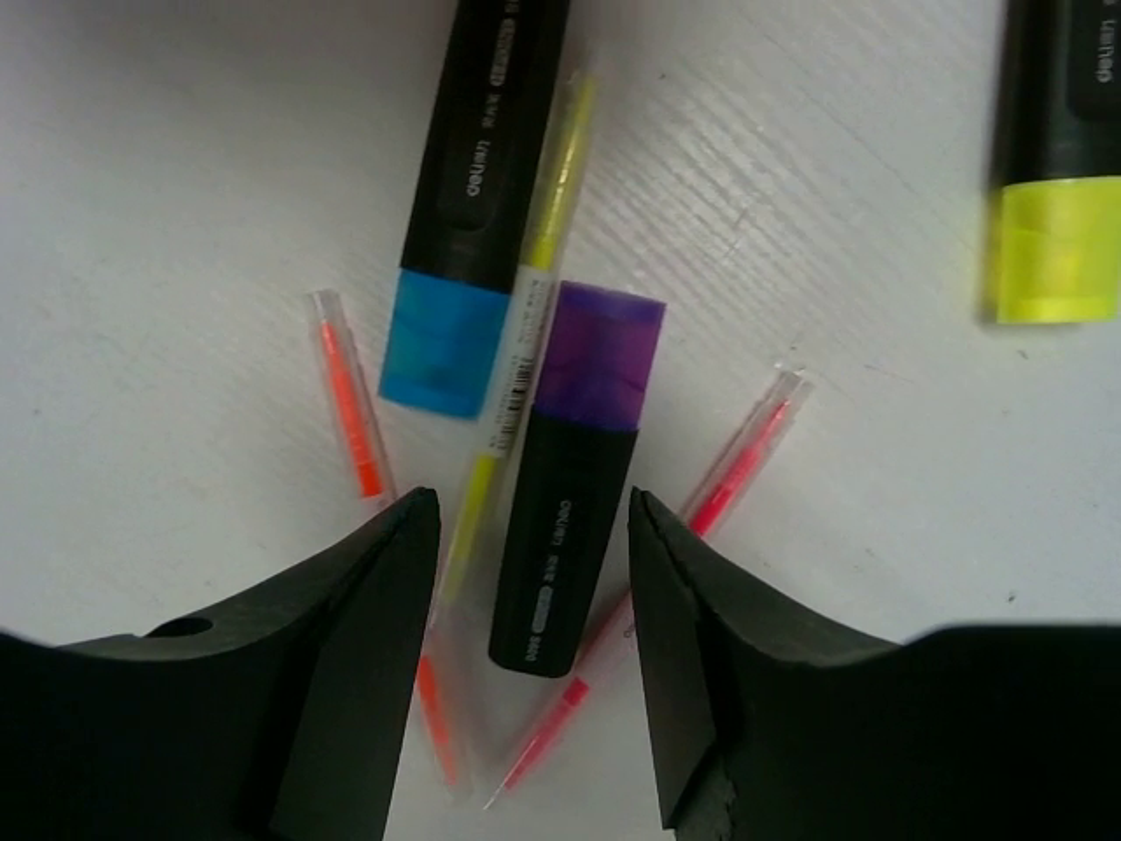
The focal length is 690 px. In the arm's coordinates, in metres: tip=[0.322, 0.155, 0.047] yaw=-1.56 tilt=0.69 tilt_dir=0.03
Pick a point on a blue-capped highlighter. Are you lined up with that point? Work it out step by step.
Blue-capped highlighter: at (461, 254)
Going straight down, the gripper lands at: (537, 479)
Gap right in the picture ~ -0.017 m
Gap up in the picture ~ 0.054 m
Picture right, in the arm's axes = (cos(yaw), sin(yaw)) = (cos(-1.56), sin(-1.56)) = (0.011, -1.000)
Picture up, in the arm's axes = (-sin(yaw), cos(yaw)) = (1.000, 0.011)
Move = gap right * picture right + gap up * picture up = -0.017 * (0.011, -1.000) + 0.054 * (1.000, 0.011) = (0.054, 0.018) m
New position = tip + move = (0.322, 0.155) + (0.054, 0.018) = (0.376, 0.173) m
Length of the move = sqrt(0.054**2 + 0.018**2) = 0.057 m
Lined up (within 0.02 m)? 0.057 >= 0.02, so no
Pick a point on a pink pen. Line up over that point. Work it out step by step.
Pink pen: at (757, 438)
Going straight down, the gripper lands at: (537, 479)
Gap right in the picture ~ 0.057 m
Gap up in the picture ~ 0.008 m
Picture right, in the arm's axes = (cos(yaw), sin(yaw)) = (cos(-1.56), sin(-1.56)) = (0.011, -1.000)
Picture up, in the arm's axes = (-sin(yaw), cos(yaw)) = (1.000, 0.011)
Move = gap right * picture right + gap up * picture up = 0.057 * (0.011, -1.000) + 0.008 * (1.000, 0.011) = (0.009, -0.057) m
New position = tip + move = (0.322, 0.155) + (0.009, -0.057) = (0.331, 0.098) m
Length of the move = sqrt(0.009**2 + (-0.057)**2) = 0.058 m
Lined up already (within 0.02 m)? 0.058 >= 0.02, so no
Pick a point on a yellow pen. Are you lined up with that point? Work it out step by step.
Yellow pen: at (557, 188)
Going straight down, the gripper lands at: (537, 479)
Gap right in the picture ~ 0.004 m
Gap up in the picture ~ 0.071 m
Picture right, in the arm's axes = (cos(yaw), sin(yaw)) = (cos(-1.56), sin(-1.56)) = (0.011, -1.000)
Picture up, in the arm's axes = (-sin(yaw), cos(yaw)) = (1.000, 0.011)
Move = gap right * picture right + gap up * picture up = 0.004 * (0.011, -1.000) + 0.071 * (1.000, 0.011) = (0.071, -0.003) m
New position = tip + move = (0.322, 0.155) + (0.071, -0.003) = (0.393, 0.152) m
Length of the move = sqrt(0.071**2 + (-0.003)**2) = 0.071 m
Lined up (within 0.02 m)? 0.071 >= 0.02, so no
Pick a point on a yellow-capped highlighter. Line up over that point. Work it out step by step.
Yellow-capped highlighter: at (1057, 226)
Going straight down, the gripper lands at: (537, 479)
Gap right in the picture ~ 0.118 m
Gap up in the picture ~ 0.062 m
Picture right, in the arm's axes = (cos(yaw), sin(yaw)) = (cos(-1.56), sin(-1.56)) = (0.011, -1.000)
Picture up, in the arm's axes = (-sin(yaw), cos(yaw)) = (1.000, 0.011)
Move = gap right * picture right + gap up * picture up = 0.118 * (0.011, -1.000) + 0.062 * (1.000, 0.011) = (0.063, -0.117) m
New position = tip + move = (0.322, 0.155) + (0.063, -0.117) = (0.385, 0.038) m
Length of the move = sqrt(0.063**2 + (-0.117)**2) = 0.133 m
Lined up already (within 0.02 m)? 0.133 >= 0.02, so no
